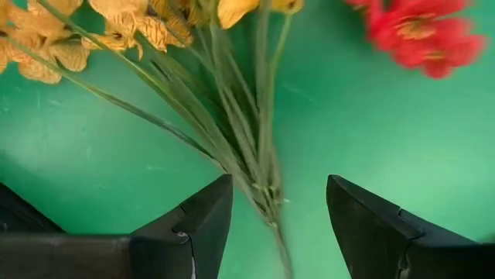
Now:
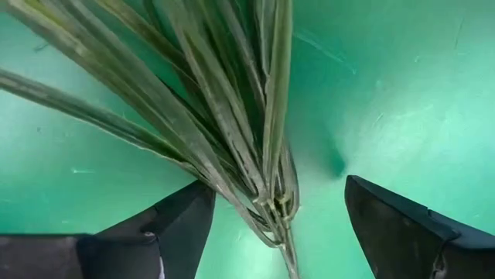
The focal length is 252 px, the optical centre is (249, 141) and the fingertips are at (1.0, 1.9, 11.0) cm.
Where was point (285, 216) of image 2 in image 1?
[275, 201]
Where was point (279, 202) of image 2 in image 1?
[271, 190]
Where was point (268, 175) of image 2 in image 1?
[265, 170]
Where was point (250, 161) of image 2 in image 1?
[252, 157]
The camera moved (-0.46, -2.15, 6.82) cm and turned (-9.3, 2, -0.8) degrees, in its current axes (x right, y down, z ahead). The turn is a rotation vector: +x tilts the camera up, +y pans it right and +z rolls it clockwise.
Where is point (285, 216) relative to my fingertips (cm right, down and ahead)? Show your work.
Same point in image 1: (275, 201)
Lens distortion: small
Corrected for the turn = (275, 201) rotated by (9.3, -2, 0.8) degrees = (265, 159)
Disparity in y = 159 - 216 = -57 px
Pixels from centre = 159 - 141 = 18 px
Depth = (focal length * move down - pixels from centre * move ahead) / disparity = (252 * (-2.15) - 18 * 6.82) / (-57) = (-541.8 - 122.76) / (-57) = -664.56 / (-57) = 11.7 cm
Right of the camera = (x - centre x) * depth / focal length = (285 - 249) * 11.7 / 252 = 1.7 cm
Down from the camera = (y - centre y) * depth / focal length = (216 - 141) * 11.7 / 252 = 3.5 cm
Offset = (right, down, depth) - fingertips = (1.7, 3.5, 11.7) - (1.0, 1.9, 11.0) = (0.7, 1.6, 0.7) cm
Between the fingers? maybe
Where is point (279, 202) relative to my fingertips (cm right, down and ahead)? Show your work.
Same point in image 1: (271, 190)
Lens distortion: small
Corrected for the turn = (271, 190) rotated by (9.3, -2, 0.8) degrees = (261, 149)
Disparity in y = 149 - 202 = -53 px
Pixels from centre = 149 - 141 = 8 px
Depth = (focal length * move down - pixels from centre * move ahead) / disparity = (252 * (-2.15) - 8 * 6.82) / (-53) = (-541.8 - 54.56) / (-53) = -596.36 / (-53) = 11.3 cm
Right of the camera = (x - centre x) * depth / focal length = (279 - 249) * 11.3 / 252 = 1.3 cm
Down from the camera = (y - centre y) * depth / focal length = (202 - 141) * 11.3 / 252 = 2.7 cm
Offset = (right, down, depth) - fingertips = (1.3, 2.7, 11.3) - (1.0, 1.9, 11.0) = (0.3, 0.8, 0.3) cm
Between the fingers? yes
